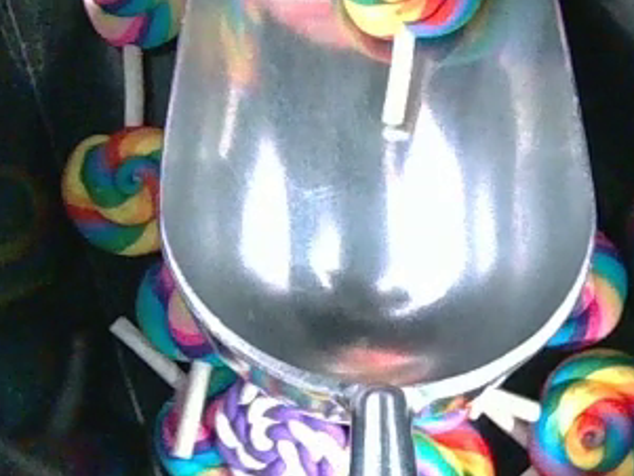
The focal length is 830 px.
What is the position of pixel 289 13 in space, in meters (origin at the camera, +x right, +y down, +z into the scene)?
(-0.004, -0.033, 0.121)

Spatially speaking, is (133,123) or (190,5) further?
(133,123)

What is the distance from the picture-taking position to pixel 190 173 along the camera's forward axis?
10.9 centimetres

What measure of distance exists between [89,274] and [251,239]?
0.07 metres

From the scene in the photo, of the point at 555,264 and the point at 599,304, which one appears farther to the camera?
the point at 599,304

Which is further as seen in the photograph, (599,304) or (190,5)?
(599,304)

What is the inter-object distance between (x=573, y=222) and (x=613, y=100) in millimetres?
36

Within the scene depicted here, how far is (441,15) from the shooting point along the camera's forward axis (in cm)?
12.0

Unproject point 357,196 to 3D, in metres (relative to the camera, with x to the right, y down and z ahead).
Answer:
(0.006, -0.006, 0.112)

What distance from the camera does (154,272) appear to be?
0.520 ft

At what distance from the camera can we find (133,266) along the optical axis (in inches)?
6.47

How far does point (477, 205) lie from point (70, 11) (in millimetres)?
99

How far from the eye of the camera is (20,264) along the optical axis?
0.14 meters

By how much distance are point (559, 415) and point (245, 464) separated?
57 mm

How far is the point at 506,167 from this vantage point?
0.11 metres

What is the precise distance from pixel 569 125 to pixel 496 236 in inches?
0.75

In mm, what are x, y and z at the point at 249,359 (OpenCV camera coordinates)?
(-8, 14, 99)

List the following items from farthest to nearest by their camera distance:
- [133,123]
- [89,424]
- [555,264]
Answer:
[133,123] > [89,424] > [555,264]

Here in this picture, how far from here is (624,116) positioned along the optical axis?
129 mm

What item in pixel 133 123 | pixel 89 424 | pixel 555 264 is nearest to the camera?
pixel 555 264

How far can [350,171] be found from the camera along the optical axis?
11.3 centimetres

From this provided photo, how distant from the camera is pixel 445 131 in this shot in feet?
0.38
